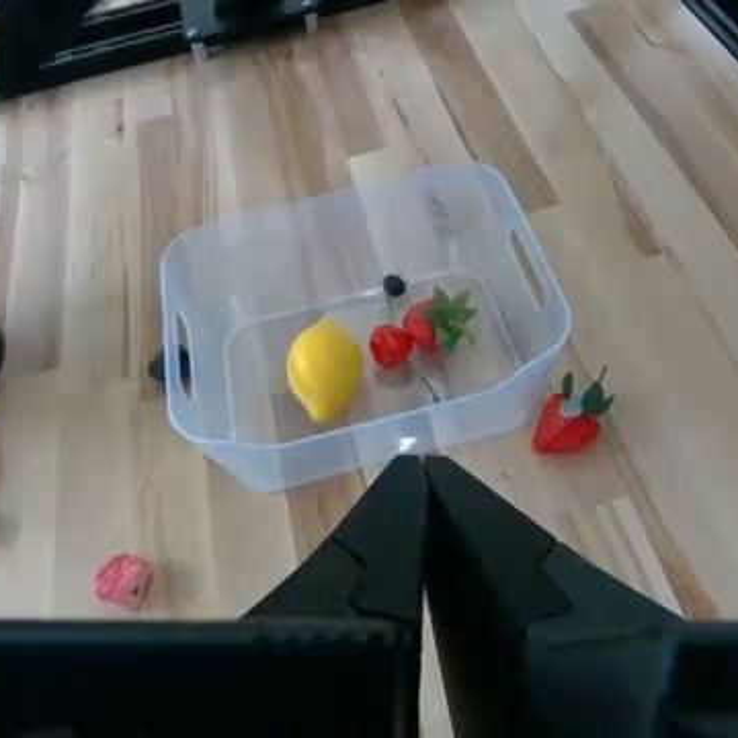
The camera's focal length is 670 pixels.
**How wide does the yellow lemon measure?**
About 45 mm across.

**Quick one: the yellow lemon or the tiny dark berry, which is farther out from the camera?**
The tiny dark berry sits farther back.

